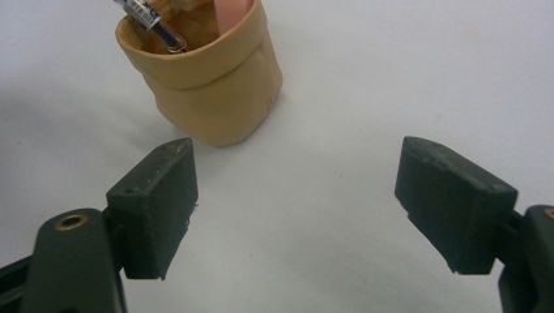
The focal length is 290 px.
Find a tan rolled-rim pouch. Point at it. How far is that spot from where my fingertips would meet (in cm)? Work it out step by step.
Where the fingertips would meet: pixel (299, 172), depth ≈ 11.2 cm
Tan rolled-rim pouch: pixel (214, 84), depth ≈ 14.5 cm
Forward = object depth - fingertip depth = 14.5 - 11.2 = 3.3 cm
Right of the fingertips ≈ -4.0 cm
Down from the fingertips ≈ -4.4 cm
Total distance = sqrt(forward^2 + right^2 + down^2) = sqrt(3.3^2 + (-4.0)^2 + (-4.4)^2) = 6.8 cm
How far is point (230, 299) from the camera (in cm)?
14.0
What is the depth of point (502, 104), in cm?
19.0
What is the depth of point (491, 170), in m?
0.165
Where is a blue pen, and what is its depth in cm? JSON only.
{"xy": [150, 24], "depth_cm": 14.8}
